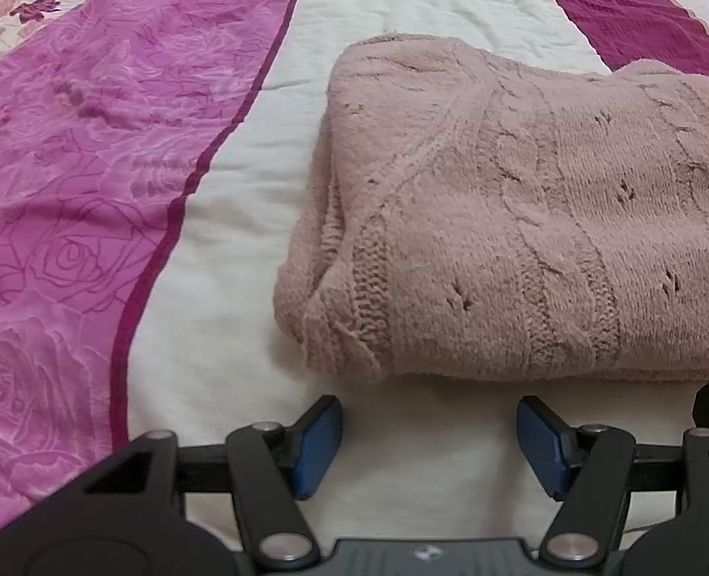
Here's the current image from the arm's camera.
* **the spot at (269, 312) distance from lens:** 184 mm
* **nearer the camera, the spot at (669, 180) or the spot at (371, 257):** the spot at (371, 257)
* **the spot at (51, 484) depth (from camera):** 151 mm
